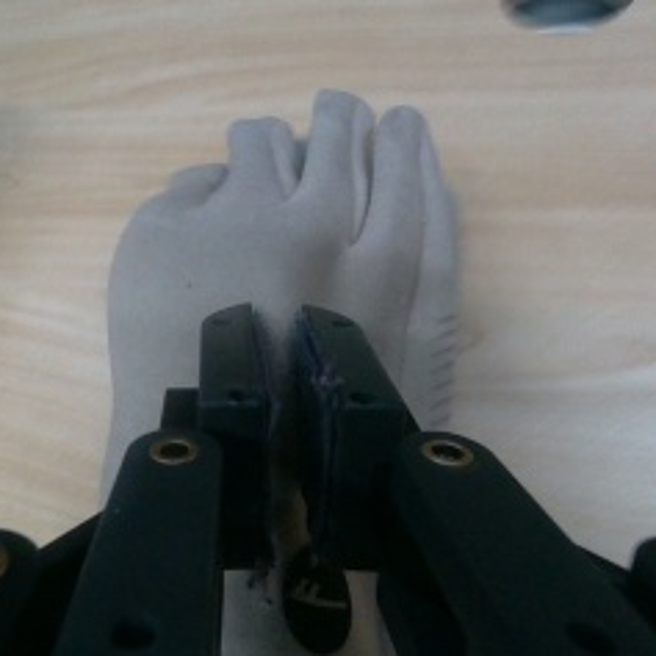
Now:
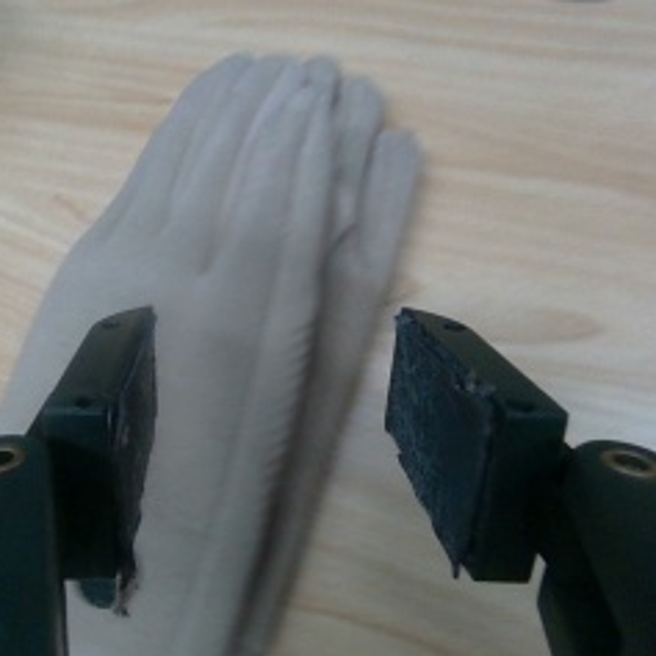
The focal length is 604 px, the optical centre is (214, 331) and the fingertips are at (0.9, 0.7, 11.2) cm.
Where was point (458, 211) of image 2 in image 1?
[504, 251]
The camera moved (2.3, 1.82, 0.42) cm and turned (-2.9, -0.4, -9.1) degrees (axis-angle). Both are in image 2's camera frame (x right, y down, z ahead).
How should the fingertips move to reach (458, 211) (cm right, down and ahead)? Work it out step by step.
Match in image 1: (504, 251)
Lens distortion: small
Without the rotation = (504, 251) rotated by (2.9, 0.4, 9.1) degrees = (523, 267)
Disparity in x = 523 - 458 = 65 px
Pixels from centre = 523 - 214 = 309 px
Depth = (focal length * move right - pixels from centre * move ahead) / disparity = (604 * 2.3 - 309 * 0.42) / 65 = (1389.2 - 129.78) / 65 = 1259.42 / 65 = 19.4 cm
Right of the camera = (x - centre x) * depth / focal length = (458 - 214) * 19.4 / 604 = 7.8 cm
Down from the camera = (y - centre y) * depth / focal length = (211 - 331) * 19.4 / 604 = -3.9 cm
From the fingertips = (right, down, depth) - fingertips = (7.8, -3.9, 19.4) - (0.9, 0.7, 11.2) = (6.9, -4.6, 8.2) cm
Between the fingers? no
